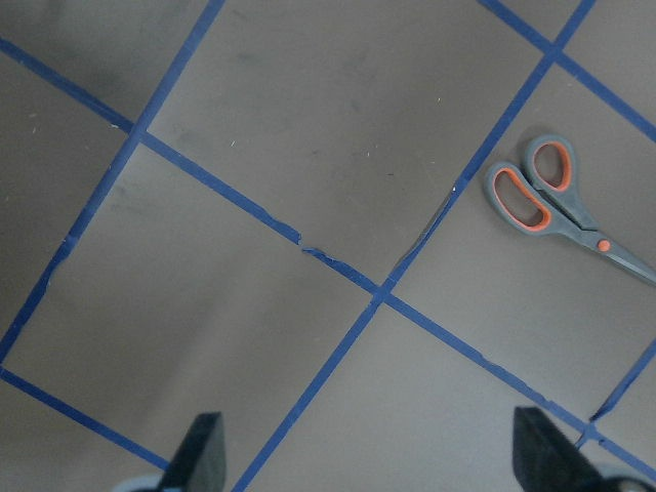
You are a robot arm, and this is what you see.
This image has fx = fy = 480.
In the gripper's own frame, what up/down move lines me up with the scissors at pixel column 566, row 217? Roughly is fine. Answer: Up 2 in.
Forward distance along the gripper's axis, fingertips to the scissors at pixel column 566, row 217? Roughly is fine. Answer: About 10 in.
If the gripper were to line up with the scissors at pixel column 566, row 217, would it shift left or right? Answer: Right.
